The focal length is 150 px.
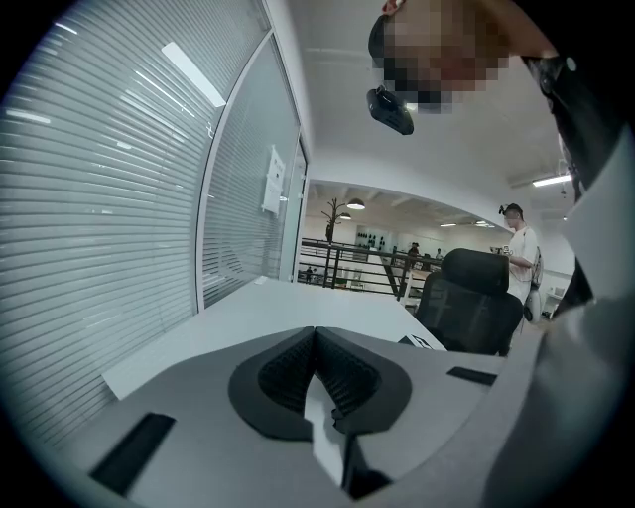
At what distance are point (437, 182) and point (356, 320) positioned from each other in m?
2.97

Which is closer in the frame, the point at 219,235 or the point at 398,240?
the point at 219,235

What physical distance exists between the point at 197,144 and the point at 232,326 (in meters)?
0.64

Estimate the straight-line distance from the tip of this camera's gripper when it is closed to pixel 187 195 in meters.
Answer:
0.56

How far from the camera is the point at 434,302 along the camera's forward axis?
24.73 inches

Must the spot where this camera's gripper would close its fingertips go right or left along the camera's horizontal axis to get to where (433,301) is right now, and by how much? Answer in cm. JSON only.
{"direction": "right", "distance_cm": 59.8}

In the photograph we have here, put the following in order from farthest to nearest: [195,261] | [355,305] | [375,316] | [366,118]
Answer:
[366,118] → [355,305] → [375,316] → [195,261]

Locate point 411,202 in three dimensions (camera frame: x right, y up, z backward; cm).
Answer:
(298.9, 159.8, -405.4)

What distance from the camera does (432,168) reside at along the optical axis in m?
2.08

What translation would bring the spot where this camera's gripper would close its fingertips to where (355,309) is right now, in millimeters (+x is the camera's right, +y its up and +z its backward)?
(207, -241, -644)

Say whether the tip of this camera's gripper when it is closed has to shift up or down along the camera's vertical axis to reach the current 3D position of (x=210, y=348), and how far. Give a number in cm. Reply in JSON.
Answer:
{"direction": "down", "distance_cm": 22.0}

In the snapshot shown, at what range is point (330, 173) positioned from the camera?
2.25 m

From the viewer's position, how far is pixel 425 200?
7.382ft

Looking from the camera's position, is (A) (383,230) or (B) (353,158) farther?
(A) (383,230)

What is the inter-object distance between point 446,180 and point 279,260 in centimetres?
321.7

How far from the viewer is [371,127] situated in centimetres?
205.6

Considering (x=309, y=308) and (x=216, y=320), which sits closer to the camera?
(x=216, y=320)

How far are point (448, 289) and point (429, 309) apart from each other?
14.7cm

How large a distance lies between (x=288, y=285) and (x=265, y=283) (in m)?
0.15

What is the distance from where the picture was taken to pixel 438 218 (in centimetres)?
404.4

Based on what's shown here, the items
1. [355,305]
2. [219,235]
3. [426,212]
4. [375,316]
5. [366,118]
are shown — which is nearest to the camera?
[219,235]

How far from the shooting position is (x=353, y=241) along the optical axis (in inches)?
175.73

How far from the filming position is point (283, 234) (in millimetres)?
1443

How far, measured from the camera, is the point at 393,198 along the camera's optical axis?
12.884 feet

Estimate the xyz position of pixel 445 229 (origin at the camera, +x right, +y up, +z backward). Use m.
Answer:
(4.411, 0.823, -4.063)

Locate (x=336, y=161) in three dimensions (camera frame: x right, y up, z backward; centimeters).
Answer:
(35.4, 153.6, -221.9)

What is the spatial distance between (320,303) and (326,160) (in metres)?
2.33
